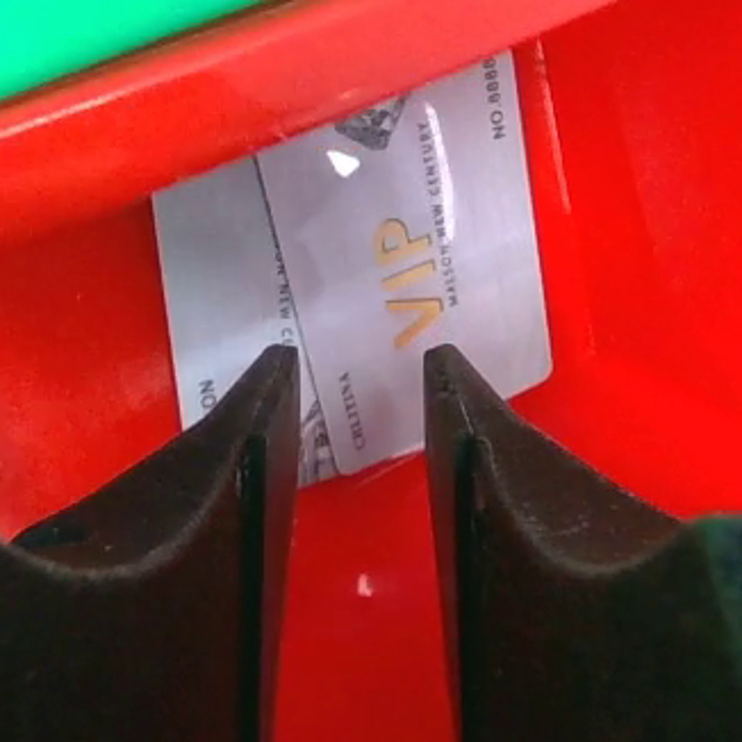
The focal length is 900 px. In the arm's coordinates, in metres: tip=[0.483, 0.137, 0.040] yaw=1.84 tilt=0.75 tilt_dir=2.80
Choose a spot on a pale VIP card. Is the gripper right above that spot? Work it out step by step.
Pale VIP card: at (401, 203)
Spot straight below the gripper: (305, 319)
Error right in the picture ≈ 0.020 m
Error up in the picture ≈ 0.019 m
Picture right, in the arm's axes = (cos(yaw), sin(yaw)) = (cos(1.84), sin(1.84)) = (-0.266, 0.964)
Picture up, in the arm's axes = (-sin(yaw), cos(yaw)) = (-0.964, -0.266)
Move = error right · picture right + error up · picture up = 0.020 · (-0.266, 0.964) + 0.019 · (-0.964, -0.266) = (-0.024, 0.014) m
New position = tip + move = (0.483, 0.137) + (-0.024, 0.014) = (0.459, 0.151) m
Distance to move = √((-0.024)² + 0.014²) = 0.028 m
Lined up (within 0.02 m)? 0.028 ≥ 0.02, so no
